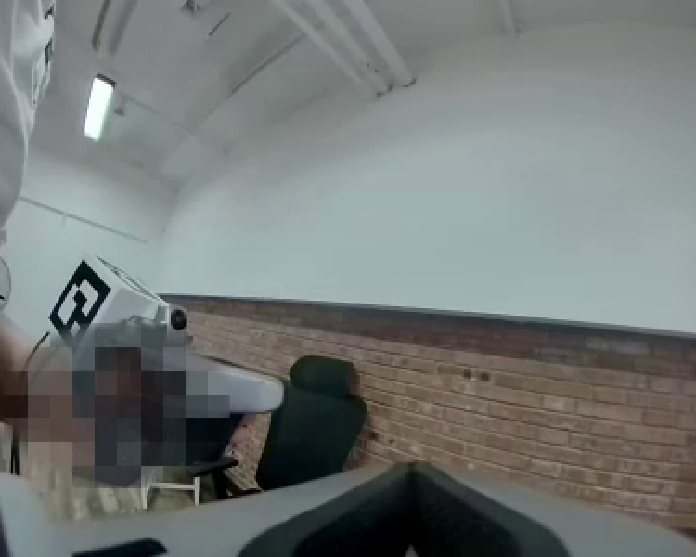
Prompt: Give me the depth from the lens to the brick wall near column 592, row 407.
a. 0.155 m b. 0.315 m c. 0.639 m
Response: c.

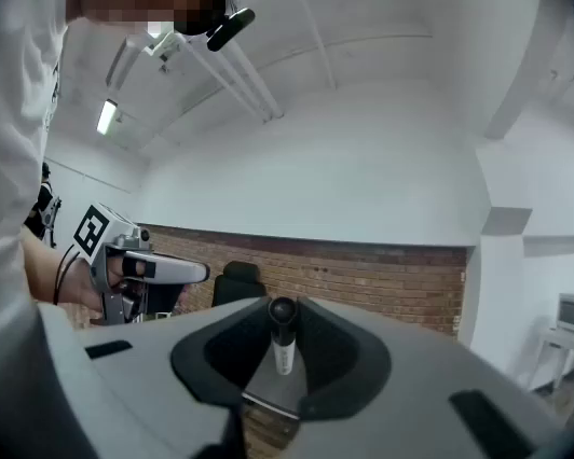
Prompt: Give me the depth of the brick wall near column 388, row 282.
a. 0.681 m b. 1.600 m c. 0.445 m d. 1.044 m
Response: d.

